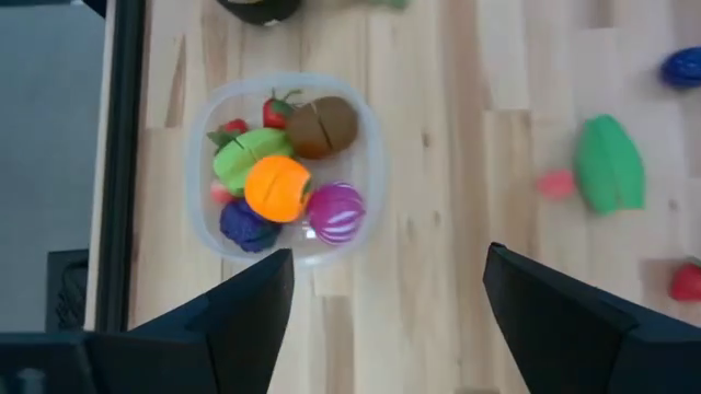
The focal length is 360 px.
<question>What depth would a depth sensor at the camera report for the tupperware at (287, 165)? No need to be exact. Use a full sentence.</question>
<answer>The camera sees the tupperware at (287, 165) at a depth of 0.28 m.</answer>
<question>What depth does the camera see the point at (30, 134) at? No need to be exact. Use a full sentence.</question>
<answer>From where the picture was taken, the point at (30, 134) is about 1.33 m away.</answer>
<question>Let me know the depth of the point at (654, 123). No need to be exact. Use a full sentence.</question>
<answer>In this image, the depth of the point at (654, 123) is roughly 0.33 m.</answer>
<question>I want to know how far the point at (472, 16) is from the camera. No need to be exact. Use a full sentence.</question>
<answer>The z-distance from the camera to the point at (472, 16) is 0.36 m.</answer>
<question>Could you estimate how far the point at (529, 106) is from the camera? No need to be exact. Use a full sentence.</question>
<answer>Along the camera's viewing axis, the point at (529, 106) is 0.34 m out.</answer>
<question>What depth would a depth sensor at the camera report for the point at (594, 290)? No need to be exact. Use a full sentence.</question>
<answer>The camera sees the point at (594, 290) at a depth of 0.07 m.</answer>
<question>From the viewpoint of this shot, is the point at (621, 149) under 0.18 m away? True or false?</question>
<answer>false</answer>
